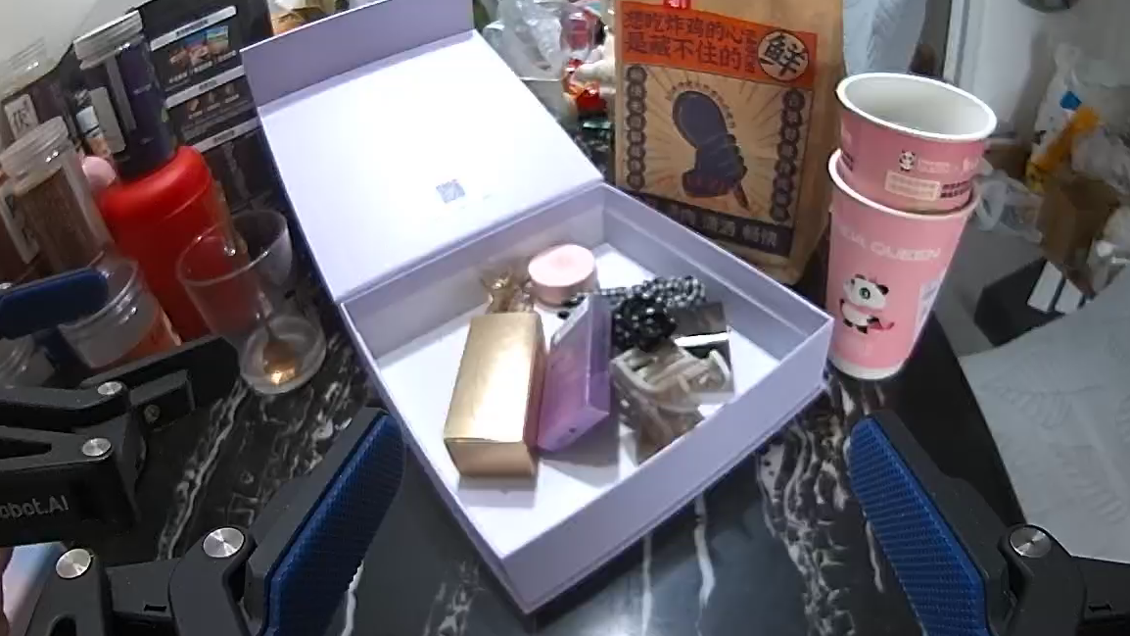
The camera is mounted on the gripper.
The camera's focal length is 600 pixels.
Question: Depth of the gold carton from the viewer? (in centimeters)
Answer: 30.3

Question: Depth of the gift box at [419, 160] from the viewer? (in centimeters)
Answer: 44.6

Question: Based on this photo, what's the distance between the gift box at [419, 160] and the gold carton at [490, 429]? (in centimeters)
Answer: 23.5

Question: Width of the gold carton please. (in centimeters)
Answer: 4.9

